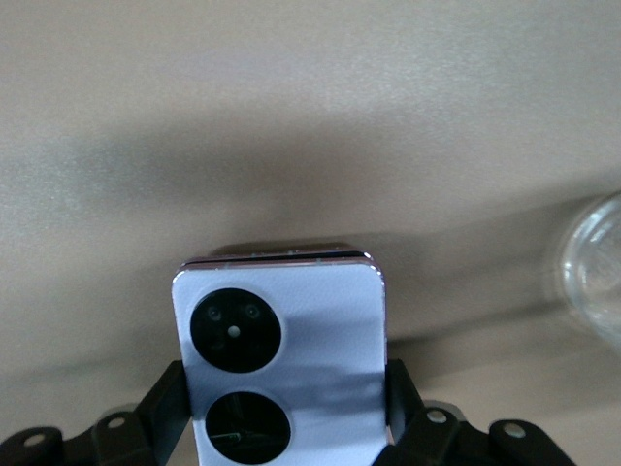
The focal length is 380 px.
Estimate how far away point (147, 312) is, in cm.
15.5
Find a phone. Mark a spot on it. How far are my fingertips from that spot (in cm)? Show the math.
Where the fingertips would meet: pixel (288, 371), depth ≈ 16.4 cm
Phone: pixel (281, 329), depth ≈ 12.9 cm
Ahead = object depth - fingertip depth = 12.9 - 16.4 = -3.5 cm
Right of the fingertips ≈ 0.0 cm
Down from the fingertips ≈ -2.7 cm
Total distance = sqrt(ahead^2 + right^2 + down^2) = sqrt((-3.5)^2 + 0.0^2 + (-2.7)^2) = 4.4 cm
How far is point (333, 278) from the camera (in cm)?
12.5
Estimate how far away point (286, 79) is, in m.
0.132
